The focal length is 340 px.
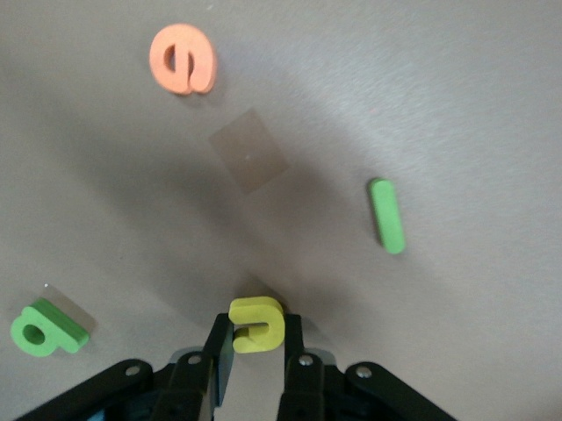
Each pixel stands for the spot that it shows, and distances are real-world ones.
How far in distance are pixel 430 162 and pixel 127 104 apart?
13.0 centimetres

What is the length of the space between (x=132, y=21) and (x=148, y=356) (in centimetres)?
15.5

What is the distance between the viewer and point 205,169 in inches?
5.82

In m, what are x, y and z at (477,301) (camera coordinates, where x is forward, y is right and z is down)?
(0.153, 0.088, 0.041)

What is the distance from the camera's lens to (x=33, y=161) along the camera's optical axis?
0.15m

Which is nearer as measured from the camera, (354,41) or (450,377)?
(354,41)

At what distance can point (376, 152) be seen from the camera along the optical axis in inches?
5.57

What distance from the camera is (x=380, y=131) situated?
0.14 metres

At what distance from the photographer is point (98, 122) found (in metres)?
0.15

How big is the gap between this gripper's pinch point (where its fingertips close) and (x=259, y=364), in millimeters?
16

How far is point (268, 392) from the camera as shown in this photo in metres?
0.17

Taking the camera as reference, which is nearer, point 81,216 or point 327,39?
point 327,39

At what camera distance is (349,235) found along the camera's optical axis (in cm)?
15.0

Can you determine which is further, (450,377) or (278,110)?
(450,377)

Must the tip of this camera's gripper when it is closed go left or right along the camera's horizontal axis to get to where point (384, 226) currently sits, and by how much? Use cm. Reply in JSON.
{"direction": "right", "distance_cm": 5.3}

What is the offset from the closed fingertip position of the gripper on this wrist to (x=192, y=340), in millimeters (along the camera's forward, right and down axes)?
(3, -34, 4)

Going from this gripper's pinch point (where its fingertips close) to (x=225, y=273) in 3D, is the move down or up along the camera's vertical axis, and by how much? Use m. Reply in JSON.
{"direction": "up", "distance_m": 0.031}

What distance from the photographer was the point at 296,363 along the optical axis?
0.381 feet

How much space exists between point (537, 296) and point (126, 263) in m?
0.19

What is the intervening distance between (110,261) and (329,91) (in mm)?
127

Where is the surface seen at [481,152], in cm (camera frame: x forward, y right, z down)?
(13.9, 8.2, -2.5)

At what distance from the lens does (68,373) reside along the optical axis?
176 millimetres

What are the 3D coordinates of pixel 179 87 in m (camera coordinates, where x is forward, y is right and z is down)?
(0.134, -0.041, -0.049)

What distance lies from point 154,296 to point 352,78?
13.3 cm

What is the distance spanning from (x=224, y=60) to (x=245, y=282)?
3.83 inches
